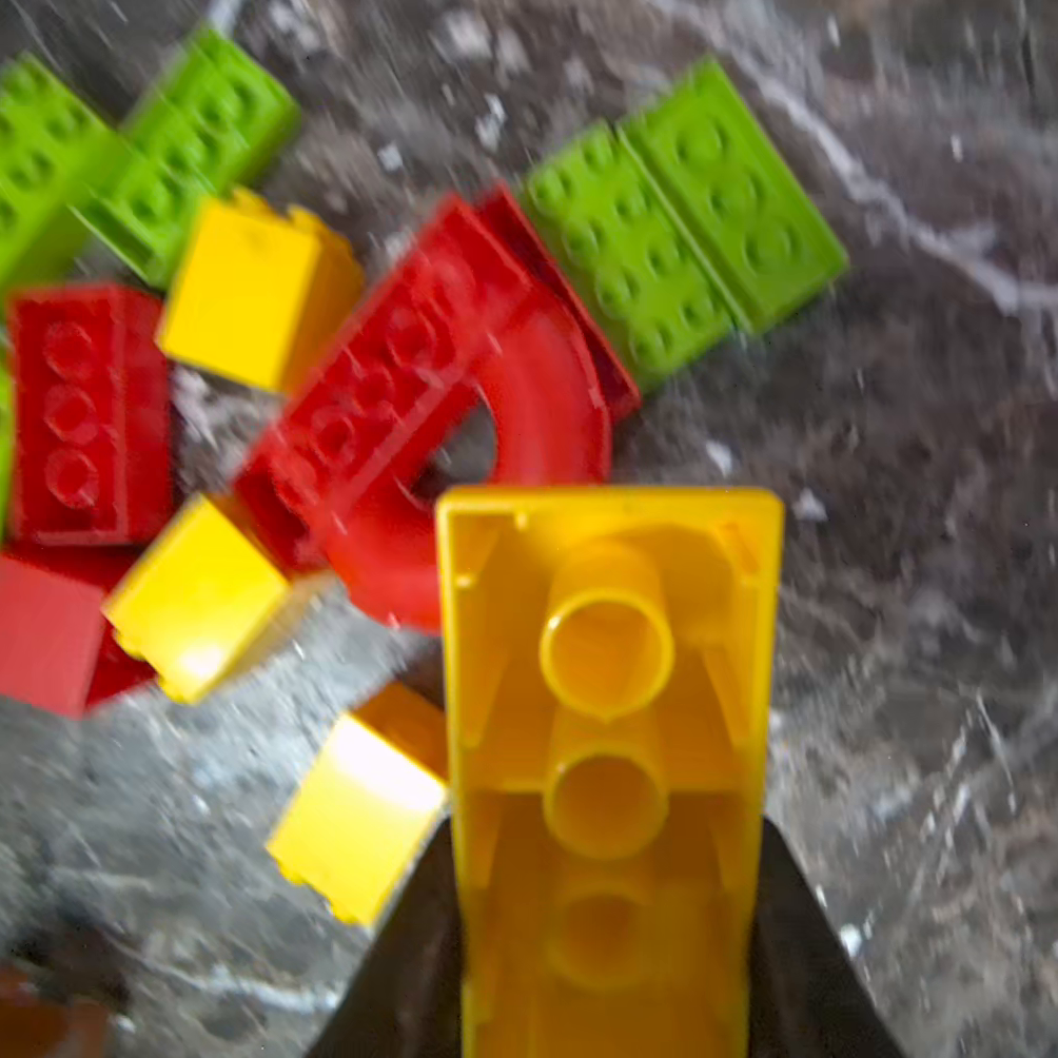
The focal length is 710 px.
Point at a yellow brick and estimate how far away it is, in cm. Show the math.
Position in the image: (208, 603)
Opposite edges: (155, 668), (258, 542)
Apparent size = sqrt((258 - 155)**2 + (668 - 542)**2) = 163 px
Actual size ~ 3.9 cm
Distance from the camera = focal length * actual size / apparent size = 710 * 3.9 / 163 = 17.0 cm
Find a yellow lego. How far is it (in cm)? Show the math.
Position in the image: (622, 945)
Opposite edges: (450, 772), (764, 772)
Apparent size = 764 - 450 = 314 px
Actual size ~ 3.2 cm
Distance from the camera = focal length * actual size / apparent size = 710 * 3.2 / 314 = 7.2 cm
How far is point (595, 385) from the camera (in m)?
0.175
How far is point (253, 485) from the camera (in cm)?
19.3
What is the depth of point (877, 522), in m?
0.199
